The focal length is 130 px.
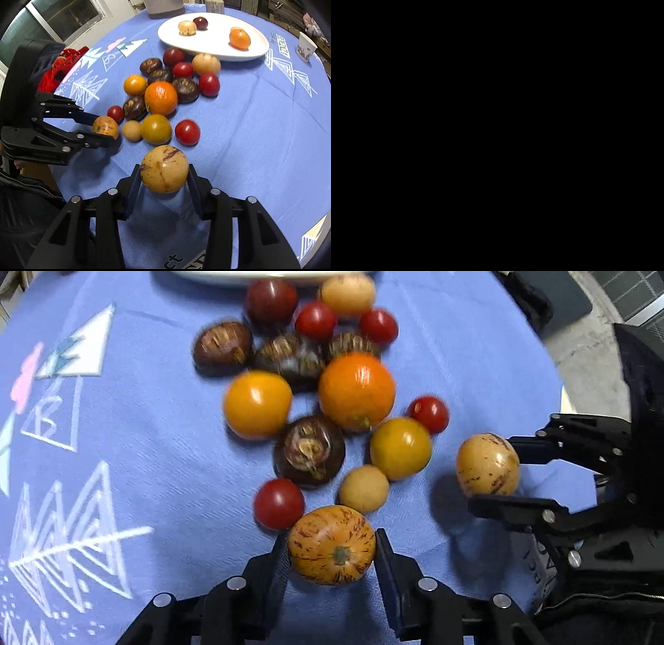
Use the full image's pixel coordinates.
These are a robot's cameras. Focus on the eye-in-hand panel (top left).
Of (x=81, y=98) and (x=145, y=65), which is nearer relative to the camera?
(x=145, y=65)

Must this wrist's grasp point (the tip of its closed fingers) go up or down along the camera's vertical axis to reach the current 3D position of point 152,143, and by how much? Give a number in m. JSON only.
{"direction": "up", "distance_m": 0.029}

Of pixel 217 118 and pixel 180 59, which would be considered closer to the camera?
pixel 217 118

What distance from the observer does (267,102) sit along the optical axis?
0.473 ft

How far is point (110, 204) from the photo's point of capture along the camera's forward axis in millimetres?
61

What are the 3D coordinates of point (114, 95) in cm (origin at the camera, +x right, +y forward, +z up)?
(-9.4, 22.2, 7.8)

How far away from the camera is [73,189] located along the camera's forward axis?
0.17 m

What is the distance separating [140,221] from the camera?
0.14m

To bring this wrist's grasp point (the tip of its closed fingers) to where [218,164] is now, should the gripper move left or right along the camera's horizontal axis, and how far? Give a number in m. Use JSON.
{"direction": "right", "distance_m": 0.065}

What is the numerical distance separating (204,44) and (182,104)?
16.0cm

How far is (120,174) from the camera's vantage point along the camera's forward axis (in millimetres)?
165

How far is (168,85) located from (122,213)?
0.14m

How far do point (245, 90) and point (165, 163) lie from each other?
0.17m

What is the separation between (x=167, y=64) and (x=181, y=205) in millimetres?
212

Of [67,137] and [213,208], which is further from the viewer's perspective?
[67,137]

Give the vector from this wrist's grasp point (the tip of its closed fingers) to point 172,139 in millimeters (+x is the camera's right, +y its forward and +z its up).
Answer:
(11, 35, 32)

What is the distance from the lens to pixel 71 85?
0.30 meters

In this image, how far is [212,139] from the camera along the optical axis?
0.498 feet

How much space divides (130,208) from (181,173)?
0.158ft

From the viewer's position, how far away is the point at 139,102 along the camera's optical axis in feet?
0.57

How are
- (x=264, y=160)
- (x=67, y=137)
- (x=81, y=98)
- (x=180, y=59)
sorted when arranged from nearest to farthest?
(x=67, y=137) → (x=264, y=160) → (x=180, y=59) → (x=81, y=98)

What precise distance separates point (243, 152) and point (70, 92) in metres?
0.43

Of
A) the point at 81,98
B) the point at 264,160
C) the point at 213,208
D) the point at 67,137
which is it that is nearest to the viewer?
the point at 213,208

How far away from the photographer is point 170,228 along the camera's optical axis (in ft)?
0.41

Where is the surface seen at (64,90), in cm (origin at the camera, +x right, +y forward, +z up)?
(-33.1, 30.8, 15.5)

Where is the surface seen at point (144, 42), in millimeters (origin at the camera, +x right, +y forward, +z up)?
(-49, 270, 249)

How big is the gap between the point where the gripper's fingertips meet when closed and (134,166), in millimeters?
54
